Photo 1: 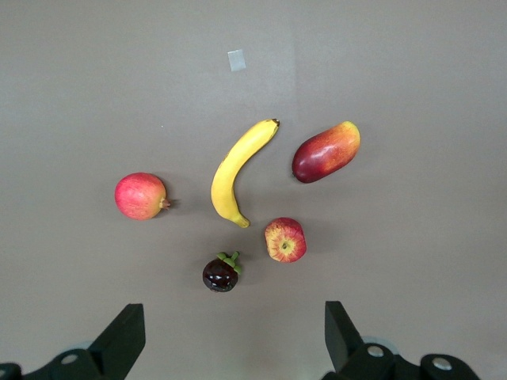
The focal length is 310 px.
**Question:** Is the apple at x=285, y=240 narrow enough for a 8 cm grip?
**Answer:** yep

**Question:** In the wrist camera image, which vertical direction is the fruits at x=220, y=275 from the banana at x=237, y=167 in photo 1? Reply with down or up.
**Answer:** down

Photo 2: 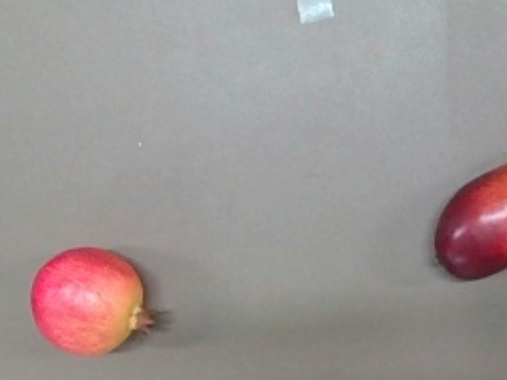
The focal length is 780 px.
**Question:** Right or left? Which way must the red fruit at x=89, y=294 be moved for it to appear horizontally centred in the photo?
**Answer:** right

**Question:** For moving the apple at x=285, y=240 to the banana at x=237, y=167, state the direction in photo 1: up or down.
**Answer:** up

